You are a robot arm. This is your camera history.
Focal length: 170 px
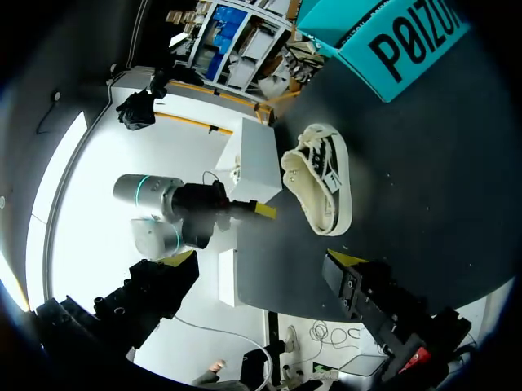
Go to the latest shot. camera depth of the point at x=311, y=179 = 337 mm
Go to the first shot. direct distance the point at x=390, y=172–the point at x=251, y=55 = 2141 mm
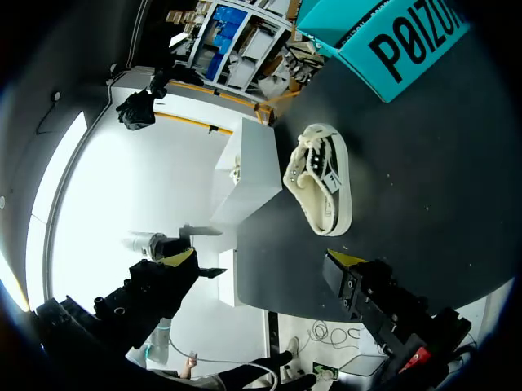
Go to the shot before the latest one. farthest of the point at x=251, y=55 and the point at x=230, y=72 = the point at x=230, y=72
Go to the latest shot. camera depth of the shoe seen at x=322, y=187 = 280 mm
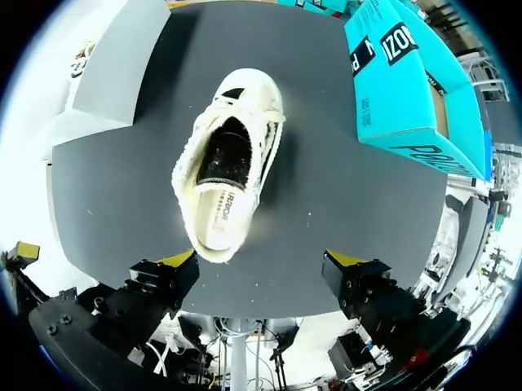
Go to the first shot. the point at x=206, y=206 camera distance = 280 mm
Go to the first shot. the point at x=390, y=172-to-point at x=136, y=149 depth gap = 1300 mm
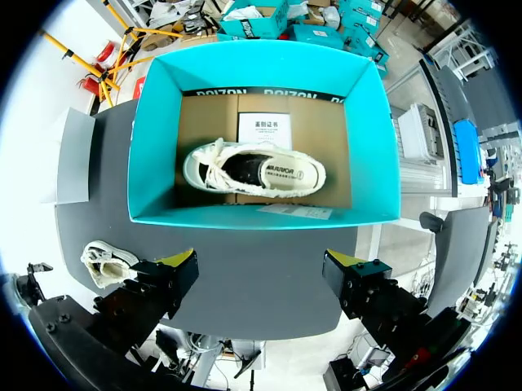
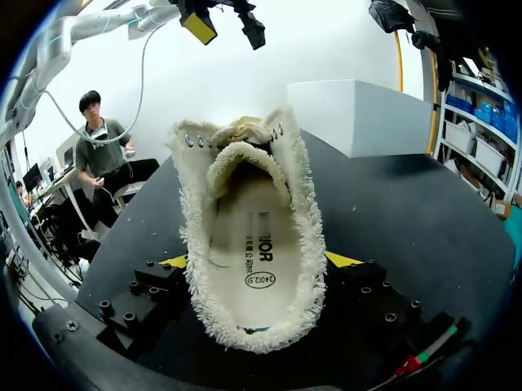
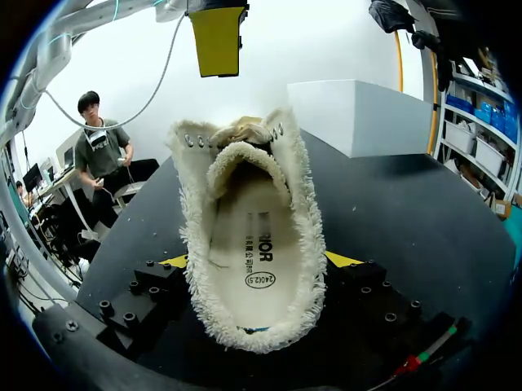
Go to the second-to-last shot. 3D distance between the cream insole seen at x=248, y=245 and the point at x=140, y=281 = 71 mm
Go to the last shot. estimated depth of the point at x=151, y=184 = 263 mm
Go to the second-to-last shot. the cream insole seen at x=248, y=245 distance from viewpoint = 108 mm
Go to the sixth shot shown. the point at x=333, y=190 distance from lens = 196 mm
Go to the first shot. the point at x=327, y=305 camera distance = 283 mm
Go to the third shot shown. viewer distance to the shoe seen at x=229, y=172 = 158 mm
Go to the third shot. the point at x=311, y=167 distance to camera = 248 mm
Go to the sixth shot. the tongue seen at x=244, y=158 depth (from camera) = 112 mm
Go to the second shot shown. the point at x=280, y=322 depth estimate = 1477 mm
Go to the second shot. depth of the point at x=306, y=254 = 379 mm
